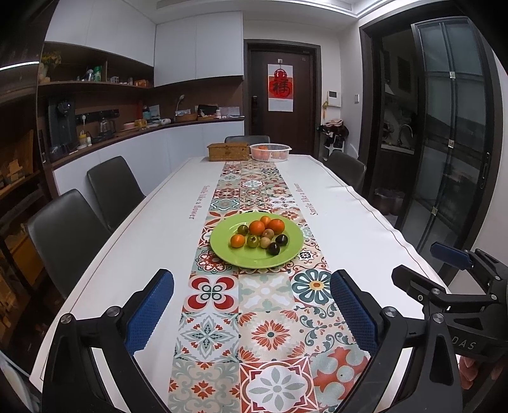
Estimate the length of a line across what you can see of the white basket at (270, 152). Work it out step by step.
Real span ≈ 23.6 cm
Edges: (250, 152), (289, 152)
Span in pixels = 289 − 250 = 39 px
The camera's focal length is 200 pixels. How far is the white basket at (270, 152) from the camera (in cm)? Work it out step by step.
Distance = focal length × real span ÷ span in pixels = 200 × 23.6 ÷ 39 = 121.0 cm
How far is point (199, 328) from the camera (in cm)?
26.8
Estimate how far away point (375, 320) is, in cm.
6.1
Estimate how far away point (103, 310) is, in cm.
26.5
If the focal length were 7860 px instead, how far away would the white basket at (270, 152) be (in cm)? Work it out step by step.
Distance = focal length × real span ÷ span in pixels = 7860 × 23.6 ÷ 39 = 4756.3 cm
